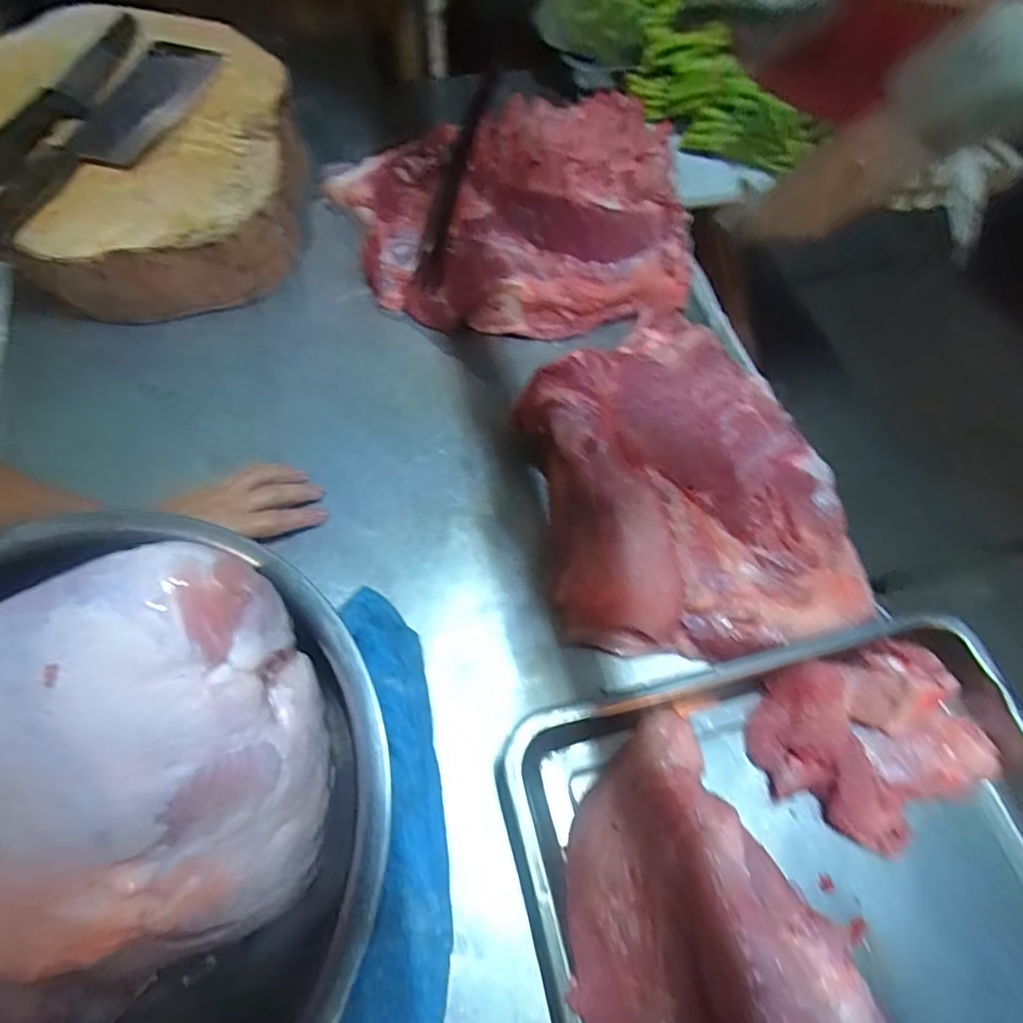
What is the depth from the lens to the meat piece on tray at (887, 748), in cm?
43.7
